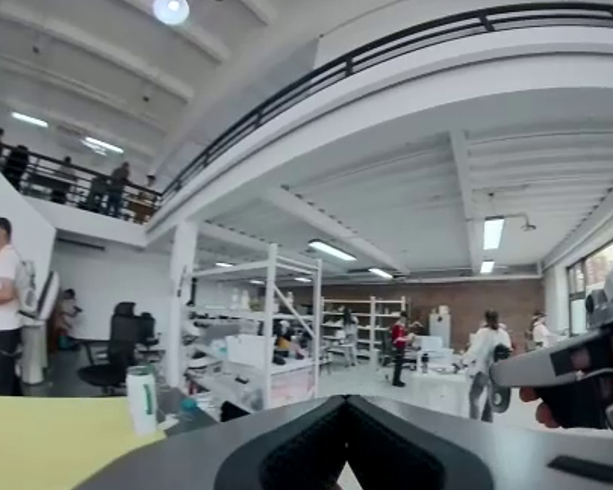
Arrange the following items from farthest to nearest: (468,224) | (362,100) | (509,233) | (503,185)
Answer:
1. (509,233)
2. (468,224)
3. (503,185)
4. (362,100)

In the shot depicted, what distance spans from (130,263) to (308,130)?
566.9 centimetres

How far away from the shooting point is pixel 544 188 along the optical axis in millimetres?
1730

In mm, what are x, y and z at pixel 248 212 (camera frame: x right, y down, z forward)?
(-874, -502, 3516)

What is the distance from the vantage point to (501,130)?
1.344 meters

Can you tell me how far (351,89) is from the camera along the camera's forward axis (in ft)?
4.679

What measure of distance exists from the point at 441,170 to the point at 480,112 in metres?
1.033

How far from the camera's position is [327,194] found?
2805 mm

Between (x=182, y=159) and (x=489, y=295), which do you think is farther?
(x=182, y=159)

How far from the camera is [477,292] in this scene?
175.93 inches

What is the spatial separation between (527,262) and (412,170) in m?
4.461

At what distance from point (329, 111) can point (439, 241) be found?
3205 millimetres

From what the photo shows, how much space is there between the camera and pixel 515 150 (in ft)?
4.790

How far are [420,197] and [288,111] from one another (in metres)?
1.756

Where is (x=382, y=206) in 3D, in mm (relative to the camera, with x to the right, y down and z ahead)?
(980, -528, 2914)

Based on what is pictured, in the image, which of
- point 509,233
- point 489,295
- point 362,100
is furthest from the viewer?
point 489,295

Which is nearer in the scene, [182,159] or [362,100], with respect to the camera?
[362,100]

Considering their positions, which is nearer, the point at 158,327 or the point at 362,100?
the point at 362,100

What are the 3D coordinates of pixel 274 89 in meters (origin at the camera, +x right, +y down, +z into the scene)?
(-0.739, -3.299, 4.549)

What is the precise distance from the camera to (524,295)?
373.7 cm

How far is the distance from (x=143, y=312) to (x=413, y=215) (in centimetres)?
644.9

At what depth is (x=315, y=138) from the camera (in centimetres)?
167.9

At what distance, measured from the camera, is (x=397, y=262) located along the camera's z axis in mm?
5218
